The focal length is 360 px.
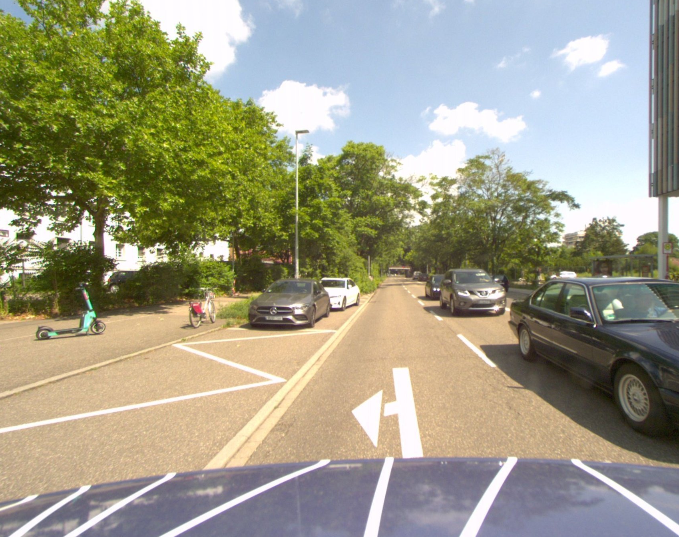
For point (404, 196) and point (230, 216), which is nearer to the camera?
point (230, 216)

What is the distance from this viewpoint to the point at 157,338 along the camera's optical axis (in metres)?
9.64

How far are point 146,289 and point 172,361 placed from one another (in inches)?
414

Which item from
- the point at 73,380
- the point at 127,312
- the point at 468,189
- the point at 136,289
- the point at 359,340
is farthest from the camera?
the point at 468,189

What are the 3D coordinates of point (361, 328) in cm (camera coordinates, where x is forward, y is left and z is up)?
(1138, -78, -189)

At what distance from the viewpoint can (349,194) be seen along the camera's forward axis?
35361mm

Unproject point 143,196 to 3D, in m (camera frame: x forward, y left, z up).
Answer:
(11.62, 5.59, 2.09)

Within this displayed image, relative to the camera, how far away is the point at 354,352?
26.1 feet

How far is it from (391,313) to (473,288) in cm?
372

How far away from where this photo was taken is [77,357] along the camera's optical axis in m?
7.65

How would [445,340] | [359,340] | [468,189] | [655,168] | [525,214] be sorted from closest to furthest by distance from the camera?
1. [445,340]
2. [359,340]
3. [655,168]
4. [525,214]
5. [468,189]

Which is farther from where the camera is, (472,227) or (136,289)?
(472,227)

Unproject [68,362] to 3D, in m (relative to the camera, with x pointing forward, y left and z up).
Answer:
(7.34, 4.83, -1.70)

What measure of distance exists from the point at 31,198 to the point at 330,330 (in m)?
13.5

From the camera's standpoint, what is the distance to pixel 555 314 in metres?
4.69

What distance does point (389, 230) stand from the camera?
39.3 metres

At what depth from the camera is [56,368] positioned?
6.90 m

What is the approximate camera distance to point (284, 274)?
3483 cm

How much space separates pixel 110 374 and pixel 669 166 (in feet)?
132

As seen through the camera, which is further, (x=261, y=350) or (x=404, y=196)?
(x=404, y=196)

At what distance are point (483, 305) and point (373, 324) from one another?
12.1 ft

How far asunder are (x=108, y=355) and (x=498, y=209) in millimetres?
42389

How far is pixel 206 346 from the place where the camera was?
8827mm
